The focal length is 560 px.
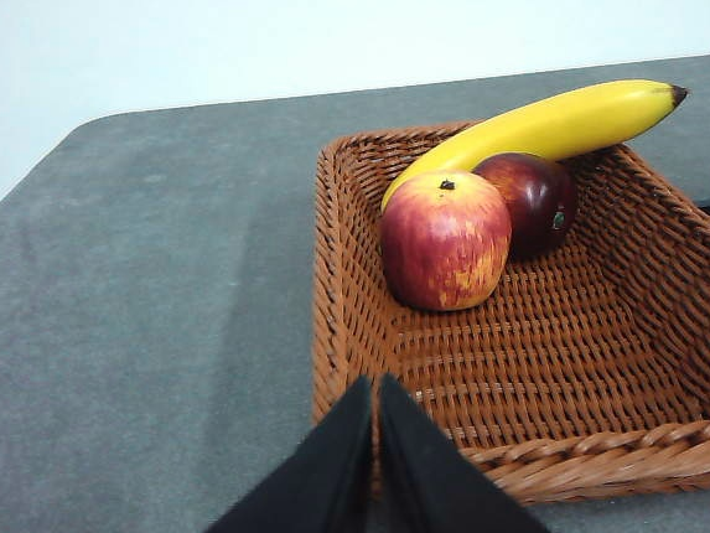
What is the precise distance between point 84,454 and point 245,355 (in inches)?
3.41

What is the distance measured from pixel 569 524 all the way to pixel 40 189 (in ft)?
1.656

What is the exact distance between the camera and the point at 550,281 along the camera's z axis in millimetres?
328

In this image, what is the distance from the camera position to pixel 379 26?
65.0cm

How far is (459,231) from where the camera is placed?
27.3 cm

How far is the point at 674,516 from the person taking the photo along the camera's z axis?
0.213m

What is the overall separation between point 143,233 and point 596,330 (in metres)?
0.324

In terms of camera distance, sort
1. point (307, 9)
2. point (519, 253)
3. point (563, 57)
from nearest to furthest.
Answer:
point (519, 253) → point (307, 9) → point (563, 57)

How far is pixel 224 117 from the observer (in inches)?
25.74

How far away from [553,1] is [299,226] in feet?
1.490

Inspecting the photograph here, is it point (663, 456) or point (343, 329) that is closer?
point (663, 456)

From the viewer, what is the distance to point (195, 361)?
1.015 ft

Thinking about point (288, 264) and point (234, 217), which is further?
point (234, 217)

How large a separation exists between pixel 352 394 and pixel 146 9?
639 millimetres

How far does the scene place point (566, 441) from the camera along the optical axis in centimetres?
17.7

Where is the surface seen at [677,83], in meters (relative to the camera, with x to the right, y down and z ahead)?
(0.364, -0.207, 0.622)

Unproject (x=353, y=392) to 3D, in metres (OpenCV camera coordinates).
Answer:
(0.000, 0.025, 0.112)

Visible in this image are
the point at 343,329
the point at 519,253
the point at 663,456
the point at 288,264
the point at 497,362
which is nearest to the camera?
the point at 663,456

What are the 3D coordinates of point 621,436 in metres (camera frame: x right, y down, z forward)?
(0.084, 0.053, 0.175)

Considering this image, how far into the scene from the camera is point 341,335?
0.223 m

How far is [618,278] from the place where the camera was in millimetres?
315

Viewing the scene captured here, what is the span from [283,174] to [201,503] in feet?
1.052

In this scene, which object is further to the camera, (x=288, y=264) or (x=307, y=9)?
(x=307, y=9)
